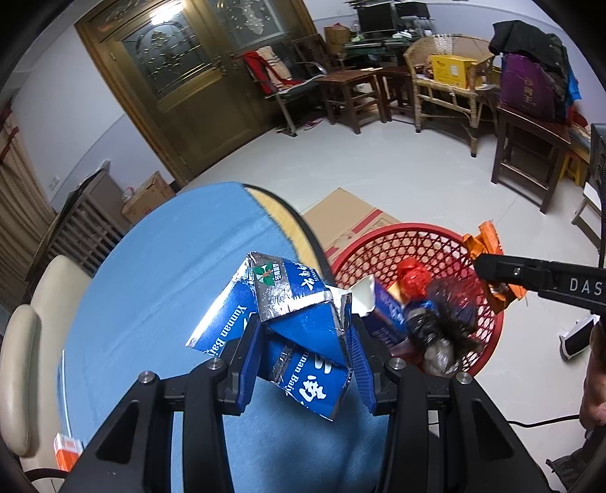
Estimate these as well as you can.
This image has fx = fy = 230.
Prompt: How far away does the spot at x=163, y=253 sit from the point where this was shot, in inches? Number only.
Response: 15.7

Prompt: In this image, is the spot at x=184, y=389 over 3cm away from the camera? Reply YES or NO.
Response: YES

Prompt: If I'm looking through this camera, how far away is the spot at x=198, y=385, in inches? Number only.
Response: 2.4

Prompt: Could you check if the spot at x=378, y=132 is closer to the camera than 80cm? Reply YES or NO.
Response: NO

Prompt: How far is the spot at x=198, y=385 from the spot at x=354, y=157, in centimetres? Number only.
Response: 158.5

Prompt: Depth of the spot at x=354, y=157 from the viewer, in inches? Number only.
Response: 55.9

